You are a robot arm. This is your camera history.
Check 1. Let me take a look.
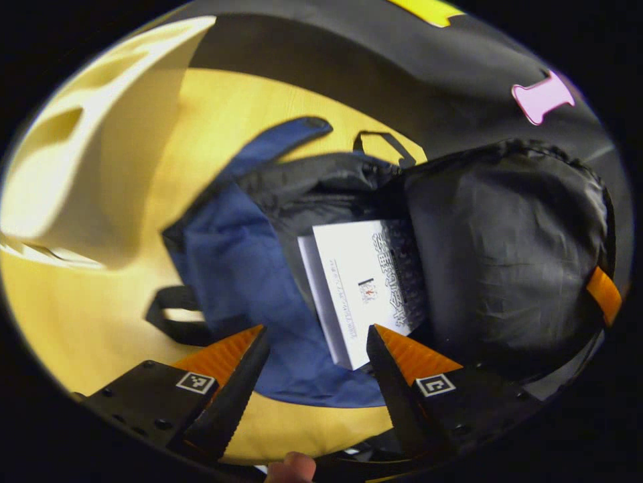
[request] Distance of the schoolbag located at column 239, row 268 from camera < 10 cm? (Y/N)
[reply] N
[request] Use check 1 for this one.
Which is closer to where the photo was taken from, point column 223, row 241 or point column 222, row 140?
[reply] Point column 223, row 241
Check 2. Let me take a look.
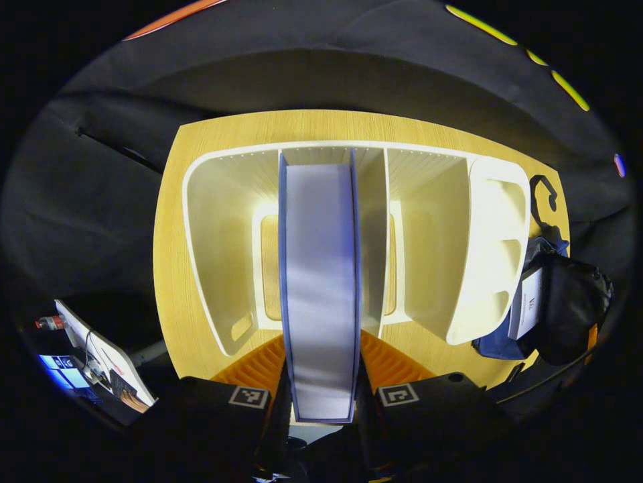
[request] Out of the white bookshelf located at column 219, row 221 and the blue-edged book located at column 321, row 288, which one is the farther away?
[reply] The white bookshelf
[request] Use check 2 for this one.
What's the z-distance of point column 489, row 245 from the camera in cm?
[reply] 17.0 cm
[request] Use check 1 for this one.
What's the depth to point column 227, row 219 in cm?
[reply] 17.7 cm
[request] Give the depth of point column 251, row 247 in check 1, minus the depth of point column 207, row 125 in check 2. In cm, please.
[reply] -13.7 cm
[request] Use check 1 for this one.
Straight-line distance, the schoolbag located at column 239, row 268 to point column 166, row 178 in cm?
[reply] 15.3 cm
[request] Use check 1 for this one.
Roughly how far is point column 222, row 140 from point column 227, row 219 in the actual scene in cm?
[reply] 14.7 cm
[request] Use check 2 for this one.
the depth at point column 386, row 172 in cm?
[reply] 15.0 cm
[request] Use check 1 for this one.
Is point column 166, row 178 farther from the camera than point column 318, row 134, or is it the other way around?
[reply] Point column 318, row 134
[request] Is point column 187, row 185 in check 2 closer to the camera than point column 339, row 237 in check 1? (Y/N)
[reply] Y
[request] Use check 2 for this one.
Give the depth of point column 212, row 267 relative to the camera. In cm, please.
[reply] 18.4 cm
